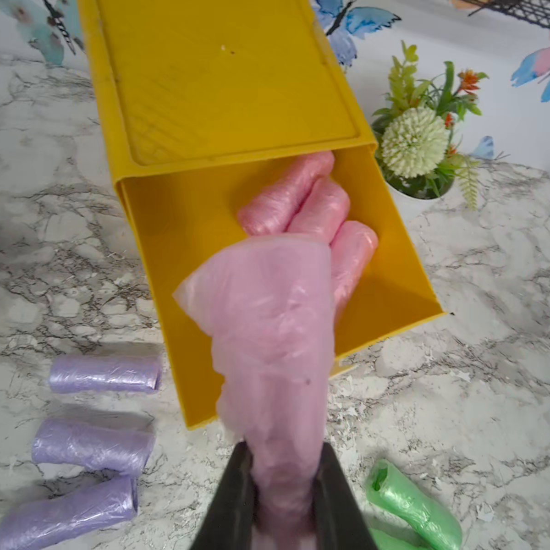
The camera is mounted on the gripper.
> distance the purple roll at [69, 442] and the pink roll at [265, 216]
Use metres. Digits only.
0.267
> How far is the purple roll at [69, 442] from me, looking through this camera? Use metres. Digits only.
0.287
> Which of the green roll at [393, 491] and the pink roll at [265, 216] is at the greater distance from the camera?
green roll
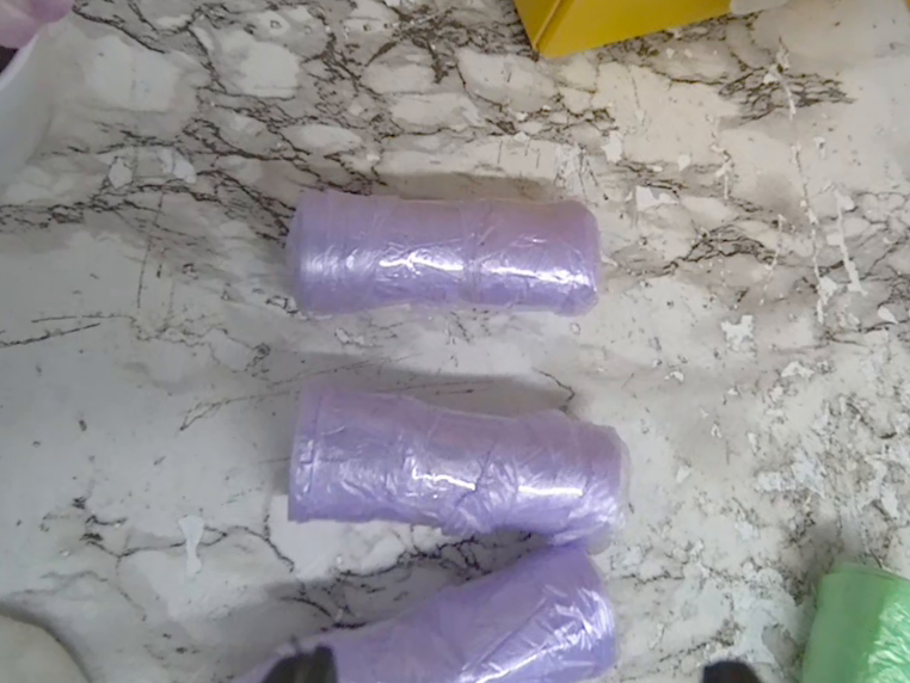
> How far is the purple roll at [376, 248] from me, looking through this camera? Use metres. Digits only.
0.247
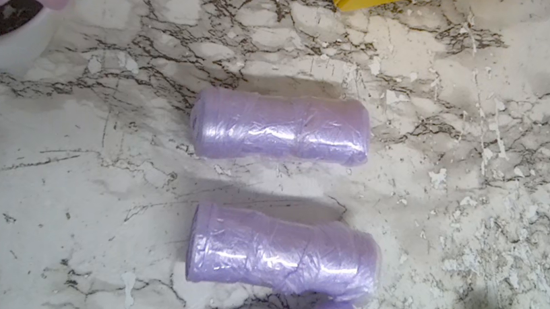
> How far is the lilac roll at [257, 248] from me, looking through this camera? Use metres. Digits only.
0.226
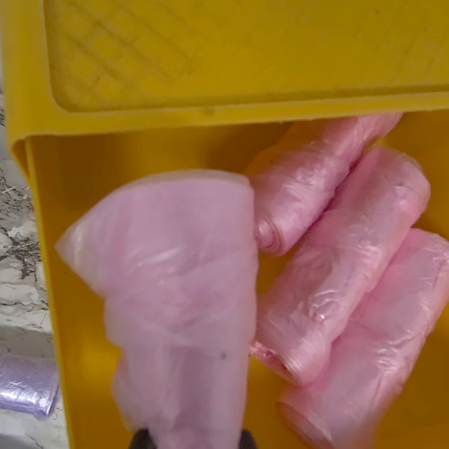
> How far is the pink roll at [334, 270] from me, looking through this camera? Use metres. Digits only.
0.159
